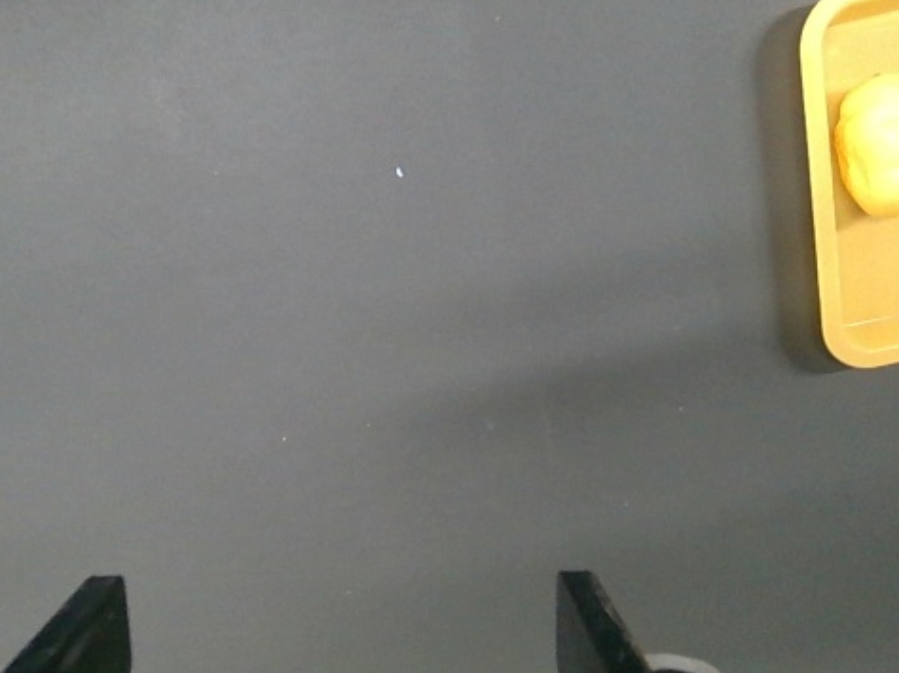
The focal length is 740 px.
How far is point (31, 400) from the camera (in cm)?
56.6
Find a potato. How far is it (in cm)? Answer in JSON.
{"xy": [892, 143], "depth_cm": 46.9}
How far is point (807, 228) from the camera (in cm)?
53.0
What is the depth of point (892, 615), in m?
0.614
